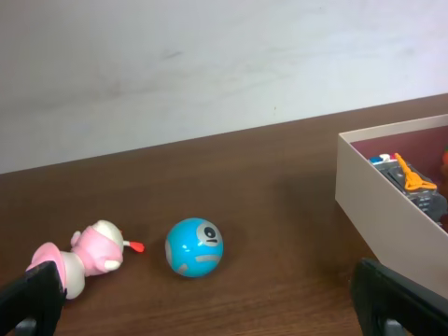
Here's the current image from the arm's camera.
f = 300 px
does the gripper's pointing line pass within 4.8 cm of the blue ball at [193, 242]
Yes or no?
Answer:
no
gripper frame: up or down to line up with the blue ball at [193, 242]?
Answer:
down
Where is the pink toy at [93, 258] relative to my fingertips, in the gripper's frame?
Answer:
left by 12.3 cm / down by 15.4 cm / forward by 17.5 cm
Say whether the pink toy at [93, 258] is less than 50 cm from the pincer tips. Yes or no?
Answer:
yes
